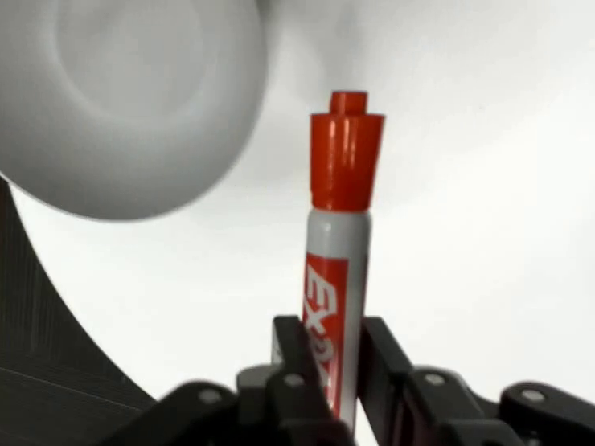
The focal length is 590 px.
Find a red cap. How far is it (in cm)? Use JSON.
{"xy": [345, 161], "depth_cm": 14.3}
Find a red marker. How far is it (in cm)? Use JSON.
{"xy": [337, 240], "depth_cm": 14.9}
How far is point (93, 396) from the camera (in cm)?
153.6
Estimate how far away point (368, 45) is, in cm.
32.6
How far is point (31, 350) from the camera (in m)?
1.48
